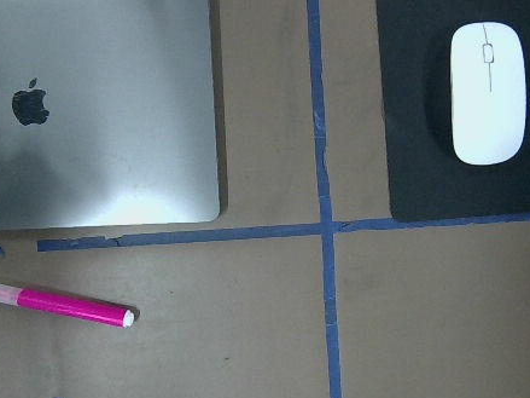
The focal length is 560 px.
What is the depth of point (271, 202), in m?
0.478
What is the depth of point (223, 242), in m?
0.482
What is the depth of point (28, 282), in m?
0.489
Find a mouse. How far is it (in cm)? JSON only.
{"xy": [488, 80], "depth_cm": 44.1}
